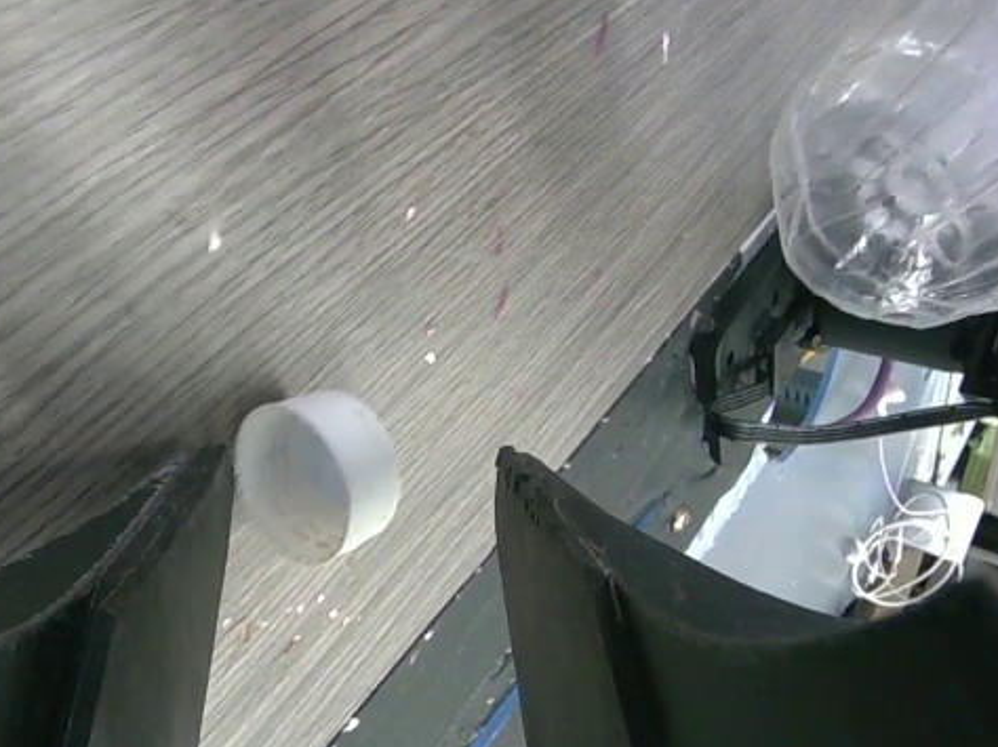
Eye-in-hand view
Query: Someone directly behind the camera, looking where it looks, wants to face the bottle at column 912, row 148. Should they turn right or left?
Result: Right
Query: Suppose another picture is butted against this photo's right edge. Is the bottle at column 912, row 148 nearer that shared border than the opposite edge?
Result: Yes
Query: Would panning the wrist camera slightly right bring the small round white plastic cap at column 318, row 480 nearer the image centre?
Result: No
